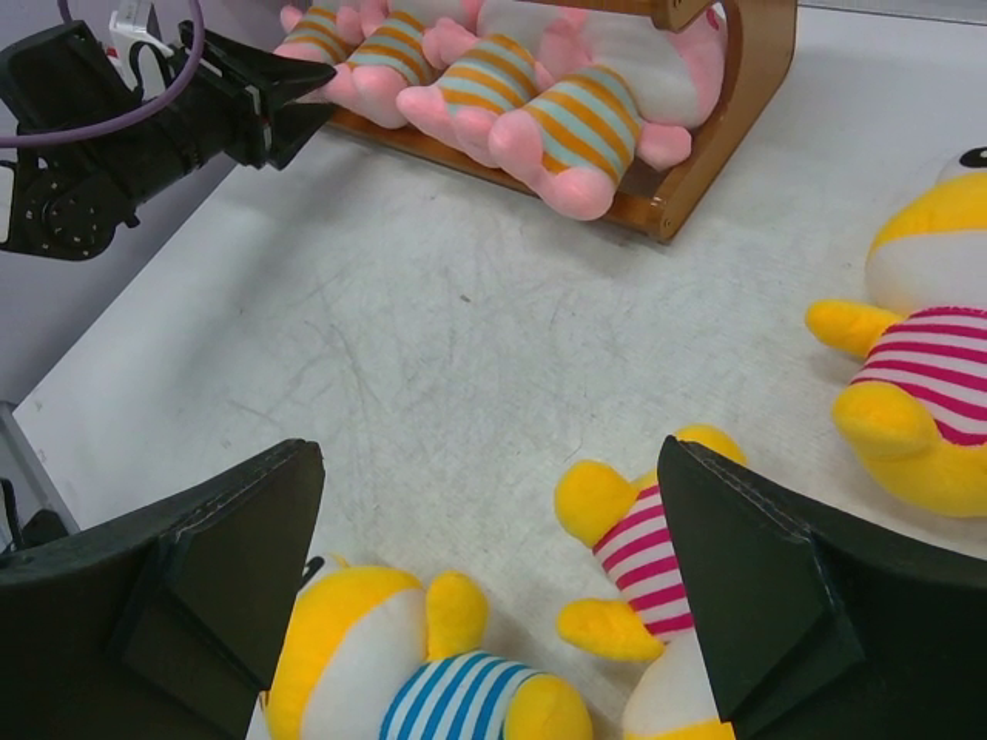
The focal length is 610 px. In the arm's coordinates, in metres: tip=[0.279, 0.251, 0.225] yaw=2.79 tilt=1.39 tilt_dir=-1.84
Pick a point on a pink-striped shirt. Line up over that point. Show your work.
Pink-striped shirt: pixel (636, 554)
Going straight down, the gripper lands at: (617, 567)
Error right in the picture ≈ 0.010 m
Error up in the picture ≈ 0.004 m
Picture right, in the arm's axes = (cos(yaw), sin(yaw)) = (cos(2.79), sin(2.79)) = (-0.939, 0.344)
Picture up, in the arm's axes = (-sin(yaw), cos(yaw)) = (-0.344, -0.939)
Move = error right × picture right + error up × picture up = 0.010 × (-0.939, 0.344) + 0.004 × (-0.344, -0.939) = (-0.011, 0.000) m
Target = tip + move = (0.279, 0.251) + (-0.011, 0.000) = (0.268, 0.251) m
Length of the move = √((-0.011)² + 0.000²) = 0.011 m
Lined up before the move (within 0.02 m)? 0.011 < 0.02, so yes
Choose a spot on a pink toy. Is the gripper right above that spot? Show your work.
Pink toy: pixel (645, 84)
Going straight down, the gripper lands at: (617, 567)
Error right in the picture ≈ 0.052 m
Error up in the picture ≈ 0.294 m
Picture right, in the arm's axes = (cos(yaw), sin(yaw)) = (cos(2.79), sin(2.79)) = (-0.939, 0.344)
Picture up, in the arm's axes = (-sin(yaw), cos(yaw)) = (-0.344, -0.939)
Move = error right × picture right + error up × picture up = 0.052 × (-0.939, 0.344) + 0.294 × (-0.344, -0.939) = (-0.150, -0.258) m
Target = tip + move = (0.279, 0.251) + (-0.150, -0.258) = (0.129, -0.007) m
Length of the move = √((-0.150)² + (-0.258)²) = 0.298 m
Lined up (within 0.02 m)? 0.298 ≥ 0.02, so no
